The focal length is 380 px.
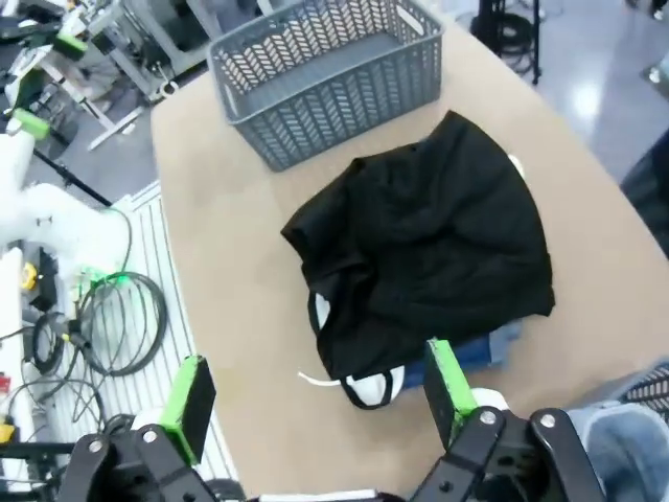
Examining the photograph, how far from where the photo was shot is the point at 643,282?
0.348 m

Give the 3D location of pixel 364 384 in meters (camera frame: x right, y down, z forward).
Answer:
(0.029, 0.126, 0.367)

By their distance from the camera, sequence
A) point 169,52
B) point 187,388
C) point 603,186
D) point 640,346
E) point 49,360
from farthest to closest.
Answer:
1. point 169,52
2. point 49,360
3. point 603,186
4. point 640,346
5. point 187,388

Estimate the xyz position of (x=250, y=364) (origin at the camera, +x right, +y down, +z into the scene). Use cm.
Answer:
(-10.4, 12.9, 44.6)

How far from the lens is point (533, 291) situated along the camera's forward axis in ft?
1.060

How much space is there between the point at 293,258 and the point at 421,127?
256 mm

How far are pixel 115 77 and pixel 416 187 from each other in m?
2.904

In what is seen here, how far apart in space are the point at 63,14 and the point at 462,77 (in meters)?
0.539

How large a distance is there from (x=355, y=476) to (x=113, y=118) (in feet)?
9.005

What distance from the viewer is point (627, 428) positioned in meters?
0.174

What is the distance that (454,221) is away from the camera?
1.147 ft

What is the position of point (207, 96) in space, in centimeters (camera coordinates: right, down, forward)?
(-24.6, -31.2, 66.0)

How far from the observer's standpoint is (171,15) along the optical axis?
210.8cm

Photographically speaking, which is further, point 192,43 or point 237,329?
point 192,43

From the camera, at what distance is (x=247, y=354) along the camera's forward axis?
1.482 ft

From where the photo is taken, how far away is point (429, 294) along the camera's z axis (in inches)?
13.50

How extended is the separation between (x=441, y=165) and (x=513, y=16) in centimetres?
201.7

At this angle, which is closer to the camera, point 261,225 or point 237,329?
point 237,329

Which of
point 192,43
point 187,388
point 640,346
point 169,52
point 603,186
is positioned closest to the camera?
point 187,388

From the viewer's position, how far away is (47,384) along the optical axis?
691 mm

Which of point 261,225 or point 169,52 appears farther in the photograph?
point 169,52

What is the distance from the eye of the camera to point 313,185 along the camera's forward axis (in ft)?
1.689

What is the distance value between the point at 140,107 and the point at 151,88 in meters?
0.176
